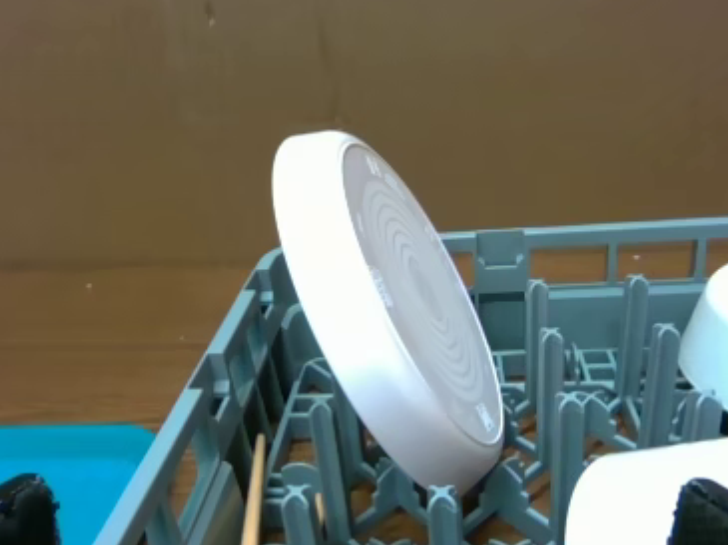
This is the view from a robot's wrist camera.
the grey rack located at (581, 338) horizontal offset from tool tip (centimetres) ... 14 right
forward end effector travel left to the grey rack (centimetres) ... 30
